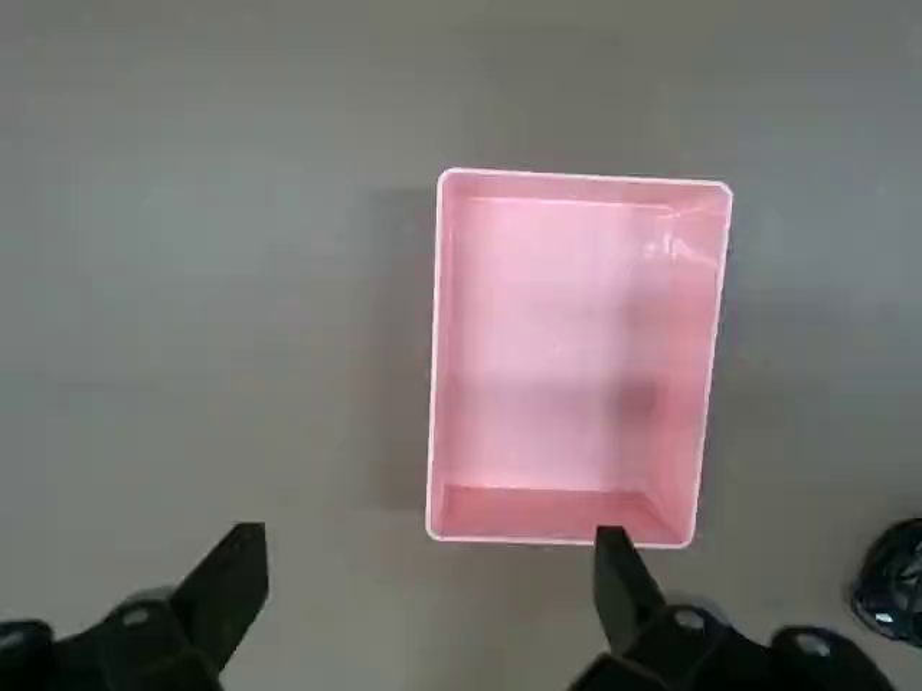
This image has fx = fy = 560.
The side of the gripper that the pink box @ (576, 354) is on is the right.
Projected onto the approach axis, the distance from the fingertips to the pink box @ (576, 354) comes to 42.1 centimetres.
